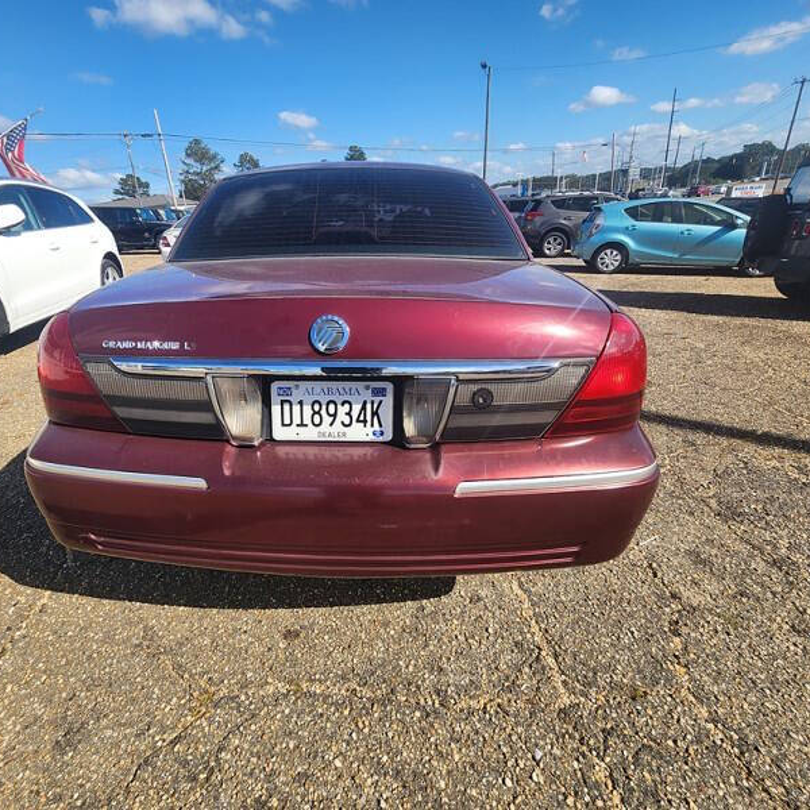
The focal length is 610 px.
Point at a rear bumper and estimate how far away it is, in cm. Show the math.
Position in the image: (344, 500)
Edges: (37, 500), (647, 505)
Apparent size = √((647 - 37)² + (505 - 500)²) = 610 px
Physical size ≈ 161.3 cm
Depth = focal length · physical size / apparent size = 610 · 161.3 / 610 = 161.3 cm
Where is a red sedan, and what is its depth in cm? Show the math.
Position in the image: (344, 390)
Edges: (42, 390), (641, 390)
Apparent size = 641 - 42 = 599 px
Physical size ≈ 158.6 cm
Depth = focal length · physical size / apparent size = 610 · 158.6 / 599 = 161.5 cm
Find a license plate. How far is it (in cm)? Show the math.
Position in the image: (332, 411)
Edges: (272, 411), (392, 411)
Apparent size = 392 - 272 = 120 px
Physical size ≈ 31.5 cm
Depth = focal length · physical size / apparent size = 610 · 31.5 / 120 = 160.1 cm
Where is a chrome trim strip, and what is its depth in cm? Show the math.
Position in the image: (347, 369)
Edges: (112, 361), (590, 365)
Apparent size = √((590 - 112)² + (365 - 361)²) = 478 px
Physical size ≈ 121.1 cm
Depth = focal length · physical size / apparent size = 610 · 121.1 / 478 = 154.5 cm
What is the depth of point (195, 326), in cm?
157.0
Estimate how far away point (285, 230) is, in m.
2.354
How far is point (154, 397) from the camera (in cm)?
162.7
